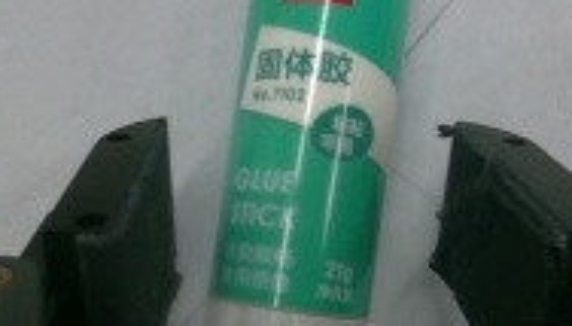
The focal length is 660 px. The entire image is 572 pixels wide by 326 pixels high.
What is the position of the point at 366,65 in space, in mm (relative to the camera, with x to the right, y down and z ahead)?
(11, -13, 96)

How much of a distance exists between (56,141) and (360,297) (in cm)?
6.2

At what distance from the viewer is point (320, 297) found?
9.0cm

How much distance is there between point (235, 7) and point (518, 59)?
0.167ft

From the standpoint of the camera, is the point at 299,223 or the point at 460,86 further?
the point at 460,86

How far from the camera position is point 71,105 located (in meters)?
0.119

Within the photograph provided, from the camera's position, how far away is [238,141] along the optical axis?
9.7 centimetres

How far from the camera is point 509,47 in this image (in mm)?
120

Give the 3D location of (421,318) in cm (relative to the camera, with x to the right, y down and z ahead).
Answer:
(2.3, 2.7, 11.2)

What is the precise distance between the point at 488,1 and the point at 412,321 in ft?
0.190

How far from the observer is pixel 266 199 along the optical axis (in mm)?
92

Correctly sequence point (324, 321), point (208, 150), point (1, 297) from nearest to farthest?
point (1, 297)
point (324, 321)
point (208, 150)

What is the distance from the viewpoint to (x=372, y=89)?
96mm

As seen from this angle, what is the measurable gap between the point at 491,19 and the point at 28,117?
0.084m

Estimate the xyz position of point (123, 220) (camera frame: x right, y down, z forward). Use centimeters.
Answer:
(-1.9, 0.7, 7.4)

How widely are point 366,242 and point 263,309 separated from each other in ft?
0.058

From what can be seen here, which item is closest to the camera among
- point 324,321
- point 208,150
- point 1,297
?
point 1,297

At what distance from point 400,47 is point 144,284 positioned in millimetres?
52

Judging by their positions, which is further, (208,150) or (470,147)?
(208,150)

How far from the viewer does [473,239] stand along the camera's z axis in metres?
0.092

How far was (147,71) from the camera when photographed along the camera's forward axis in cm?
12.0

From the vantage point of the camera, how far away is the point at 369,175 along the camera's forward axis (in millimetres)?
95
